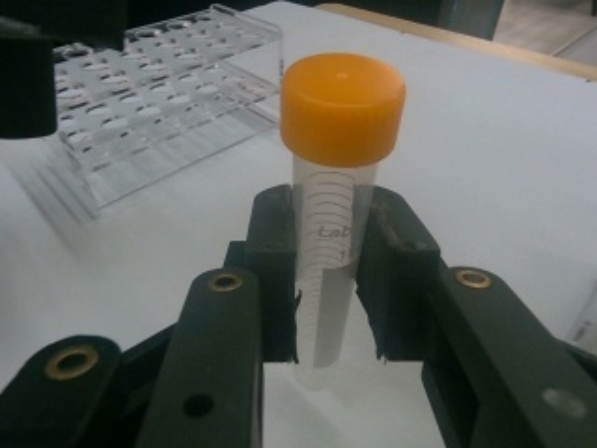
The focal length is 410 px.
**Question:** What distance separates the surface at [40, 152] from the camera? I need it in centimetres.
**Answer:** 29.5 centimetres

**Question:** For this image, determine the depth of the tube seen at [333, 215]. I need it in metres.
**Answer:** 0.070 metres

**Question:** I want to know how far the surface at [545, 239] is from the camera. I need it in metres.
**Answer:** 0.226 metres

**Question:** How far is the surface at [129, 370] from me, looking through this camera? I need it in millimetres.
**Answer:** 64 millimetres

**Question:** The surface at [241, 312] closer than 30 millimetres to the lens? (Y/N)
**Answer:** N

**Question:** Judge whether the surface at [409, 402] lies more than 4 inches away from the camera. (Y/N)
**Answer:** Y

